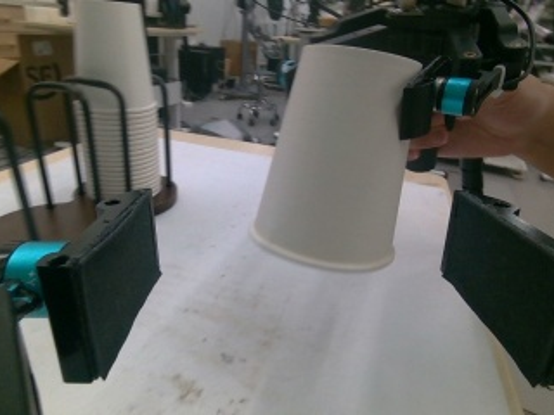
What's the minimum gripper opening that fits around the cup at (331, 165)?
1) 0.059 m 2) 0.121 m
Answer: 1
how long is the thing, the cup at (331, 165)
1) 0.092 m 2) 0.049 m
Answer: 1
